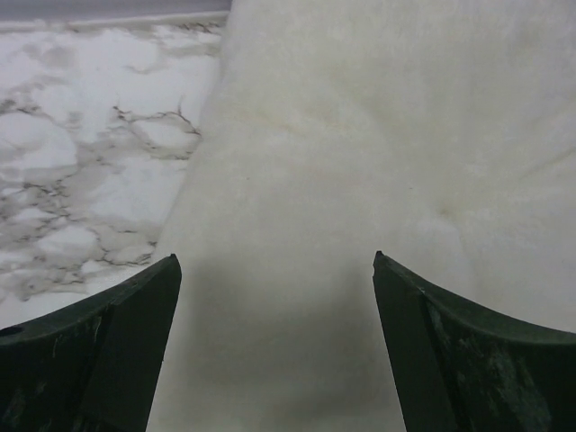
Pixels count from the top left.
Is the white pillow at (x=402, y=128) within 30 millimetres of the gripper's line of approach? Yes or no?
No
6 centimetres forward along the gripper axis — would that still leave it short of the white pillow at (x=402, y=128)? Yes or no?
Yes
